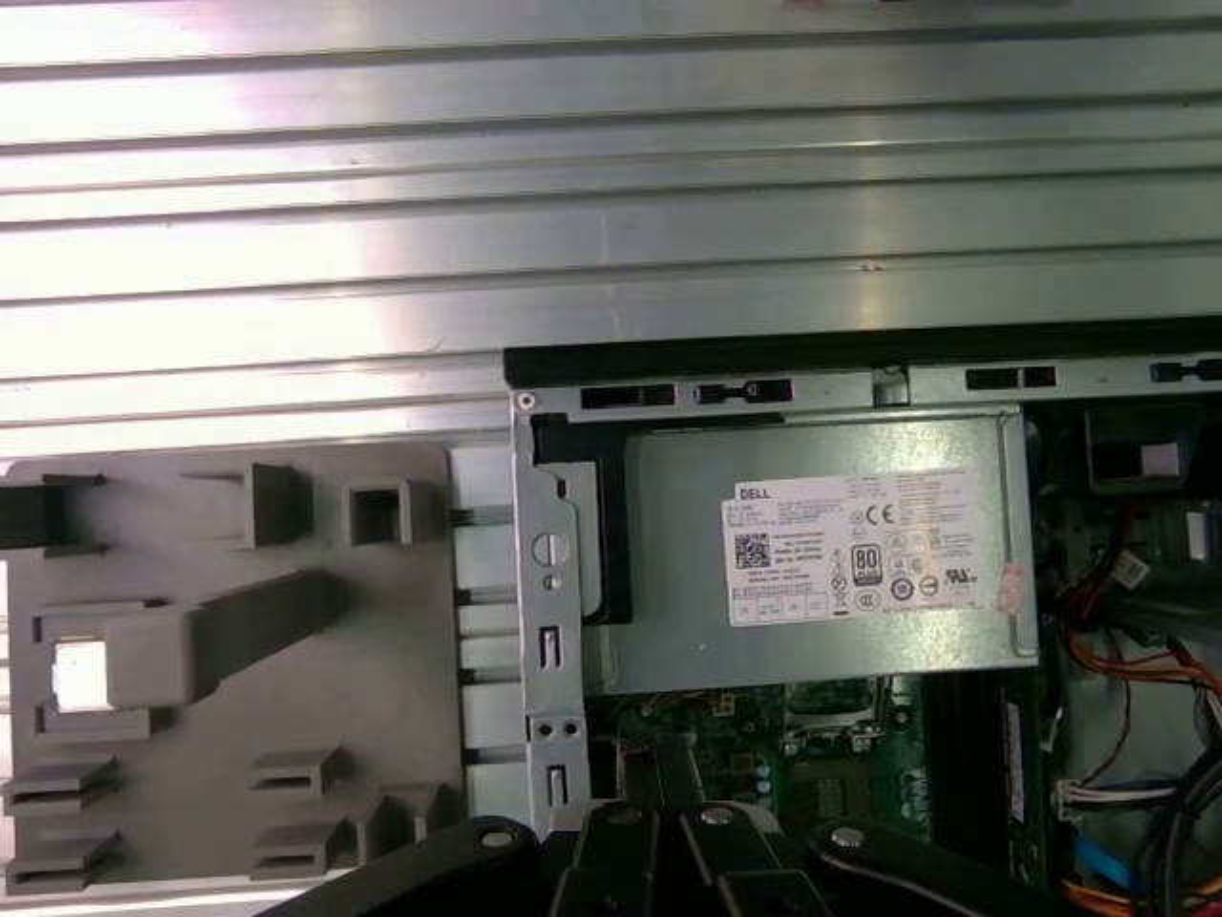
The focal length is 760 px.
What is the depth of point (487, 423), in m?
0.384
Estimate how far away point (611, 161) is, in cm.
38.9
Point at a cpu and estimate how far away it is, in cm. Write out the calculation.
Position in the image: (83, 673)
Opposite edges: (75, 641), (84, 711)
Size in the image = √((84 - 75)² + (711 - 641)²) = 71 px
True size ≈ 3.4 cm
Distance = focal length · true size / size in the image = 760 · 3.4 / 71 = 36.4 cm
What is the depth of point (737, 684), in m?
0.224
